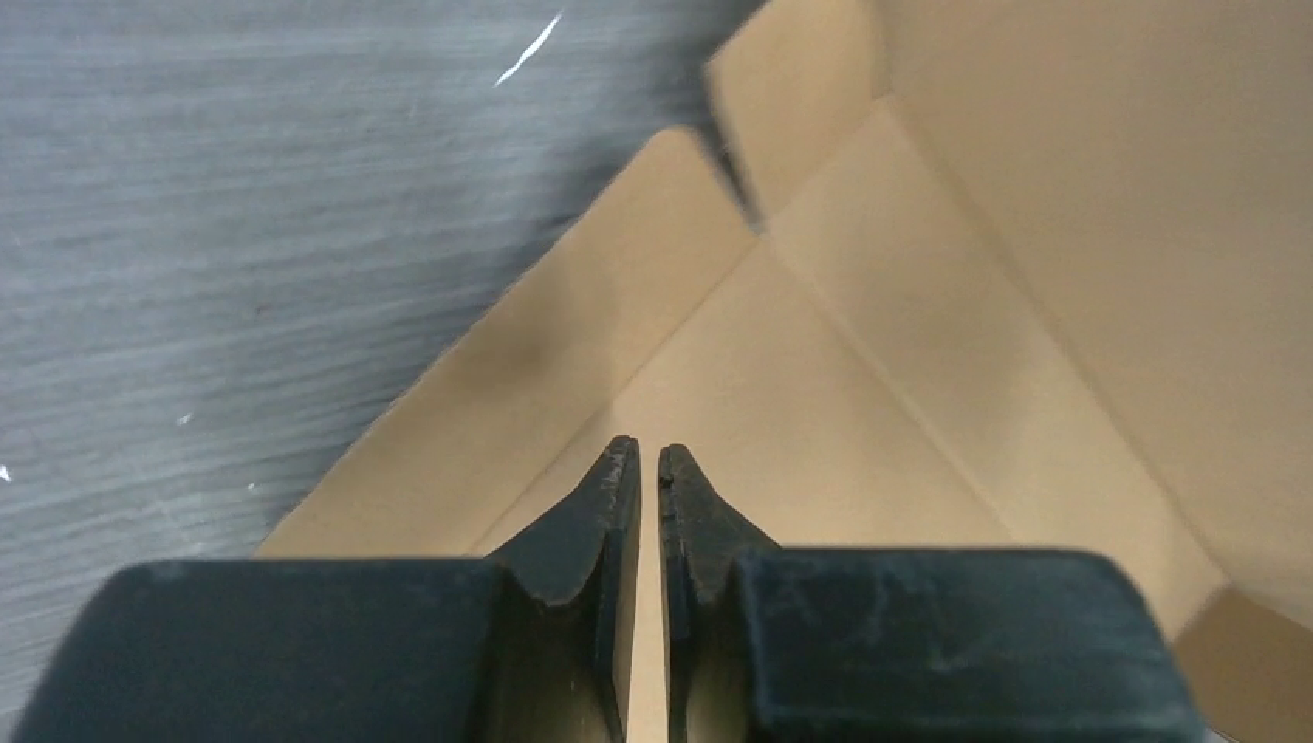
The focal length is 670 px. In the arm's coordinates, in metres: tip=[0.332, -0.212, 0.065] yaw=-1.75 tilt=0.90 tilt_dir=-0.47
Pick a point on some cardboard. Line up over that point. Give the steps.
Cardboard: pixel (982, 356)
Spot straight below the gripper: (592, 434)
Error right in the picture ≈ 0.140 m
Error up in the picture ≈ 0.023 m
Picture right, in the arm's axes = (cos(yaw), sin(yaw)) = (cos(-1.75), sin(-1.75)) = (-0.178, -0.984)
Picture up, in the arm's axes = (-sin(yaw), cos(yaw)) = (0.984, -0.178)
Move = error right × picture right + error up × picture up = 0.140 × (-0.178, -0.984) + 0.023 × (0.984, -0.178) = (-0.002, -0.142) m
Goal = tip + move = (0.332, -0.212) + (-0.002, -0.142) = (0.330, -0.354) m
Distance to move = √((-0.002)² + (-0.142)²) = 0.142 m
Lined up already (within 0.02 m)? 0.142 ≥ 0.02, so no
